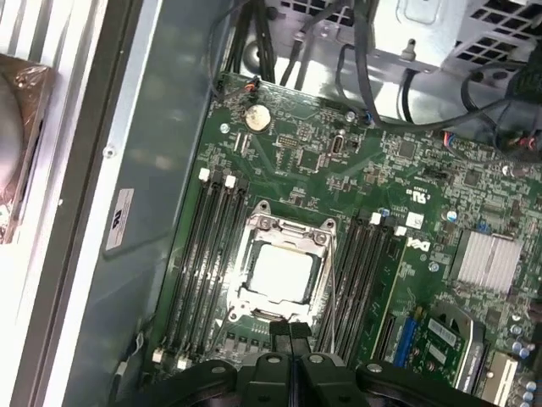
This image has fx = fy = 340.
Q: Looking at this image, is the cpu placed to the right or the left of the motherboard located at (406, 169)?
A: left
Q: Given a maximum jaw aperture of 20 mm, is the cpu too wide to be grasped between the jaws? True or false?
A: true
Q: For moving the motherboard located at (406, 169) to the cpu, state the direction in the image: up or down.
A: down
